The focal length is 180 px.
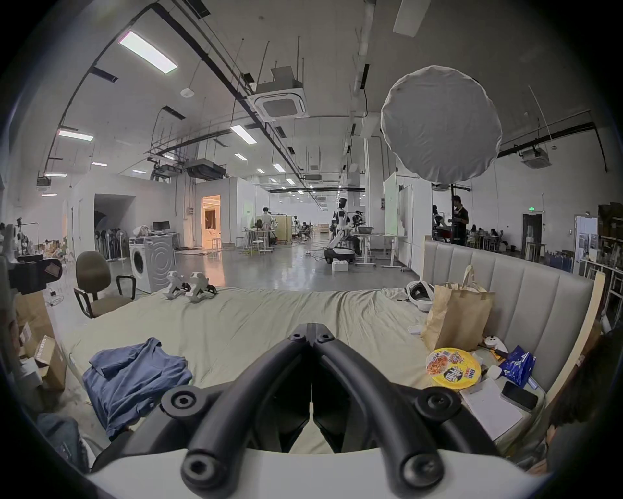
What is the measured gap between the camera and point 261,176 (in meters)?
7.683

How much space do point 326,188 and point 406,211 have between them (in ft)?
14.834

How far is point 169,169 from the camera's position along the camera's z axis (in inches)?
219.97

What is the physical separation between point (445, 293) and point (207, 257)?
245.14 inches

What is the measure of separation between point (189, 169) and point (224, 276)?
525.5 cm

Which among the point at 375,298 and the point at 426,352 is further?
the point at 375,298

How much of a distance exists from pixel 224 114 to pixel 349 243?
19.782 ft

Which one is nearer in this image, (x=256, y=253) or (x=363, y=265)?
(x=363, y=265)

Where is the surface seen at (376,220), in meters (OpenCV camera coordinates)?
(2.146, -0.976, 5.859)

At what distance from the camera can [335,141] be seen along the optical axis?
23.394 feet

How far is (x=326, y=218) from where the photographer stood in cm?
764.3

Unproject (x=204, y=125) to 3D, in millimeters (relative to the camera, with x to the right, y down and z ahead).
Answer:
(-4036, -4664, 5169)

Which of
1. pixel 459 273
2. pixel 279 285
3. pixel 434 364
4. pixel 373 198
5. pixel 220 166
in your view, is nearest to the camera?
pixel 434 364

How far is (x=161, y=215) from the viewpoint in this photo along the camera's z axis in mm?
5809

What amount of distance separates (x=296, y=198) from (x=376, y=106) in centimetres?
486.4

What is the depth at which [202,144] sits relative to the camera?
5.952 metres

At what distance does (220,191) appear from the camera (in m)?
6.915

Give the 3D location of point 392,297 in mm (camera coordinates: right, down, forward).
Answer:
(507, 295, 1061)

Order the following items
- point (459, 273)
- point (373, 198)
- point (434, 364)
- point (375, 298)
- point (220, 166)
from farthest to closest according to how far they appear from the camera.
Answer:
point (220, 166)
point (373, 198)
point (375, 298)
point (459, 273)
point (434, 364)

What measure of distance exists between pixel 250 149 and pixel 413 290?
8097 millimetres

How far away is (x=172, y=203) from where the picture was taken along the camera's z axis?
6233mm

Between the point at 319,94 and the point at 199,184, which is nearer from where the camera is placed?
the point at 319,94

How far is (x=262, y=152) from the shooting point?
7127mm
